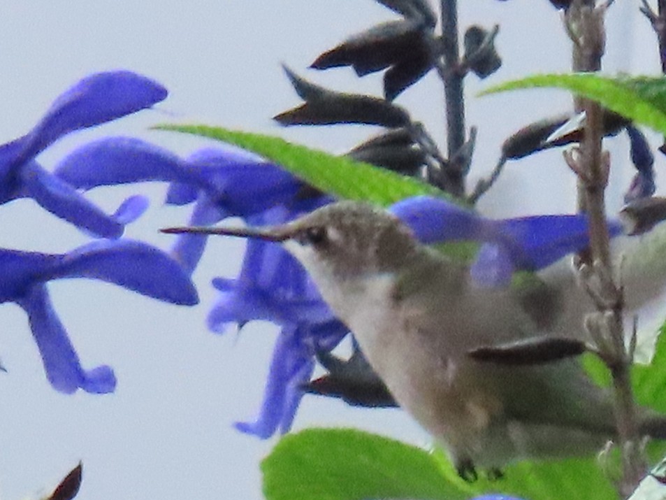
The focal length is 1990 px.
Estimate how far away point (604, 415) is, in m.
0.281
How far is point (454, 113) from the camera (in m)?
0.283
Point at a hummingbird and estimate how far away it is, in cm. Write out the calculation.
Pixel: (439, 340)
Edges: (187, 226), (590, 453)
Span in pixels = √((590 − 187)² + (453 − 226)²) = 463 px
Real span ≈ 6.7 cm
Depth = focal length × real span ÷ span in pixels = 1990 × 6.7 ÷ 463 = 28.8 cm
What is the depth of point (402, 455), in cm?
28.6
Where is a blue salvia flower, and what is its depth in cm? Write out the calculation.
Pixel: (191, 184)
Edges: (63, 159), (330, 200)
Span in pixels = √((330 − 63)² + (200 − 159)²) = 270 px
Real span ≈ 3.7 cm
Depth = focal length × real span ÷ span in pixels = 1990 × 3.7 ÷ 270 = 27.3 cm
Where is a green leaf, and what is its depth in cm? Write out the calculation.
Pixel: (418, 476)
Edges: (264, 476), (616, 494)
Span in pixels = √((616 − 264)² + (494 − 476)²) = 352 px
Real span ≈ 5.1 cm
Depth = focal length × real span ÷ span in pixels = 1990 × 5.1 ÷ 352 = 28.8 cm
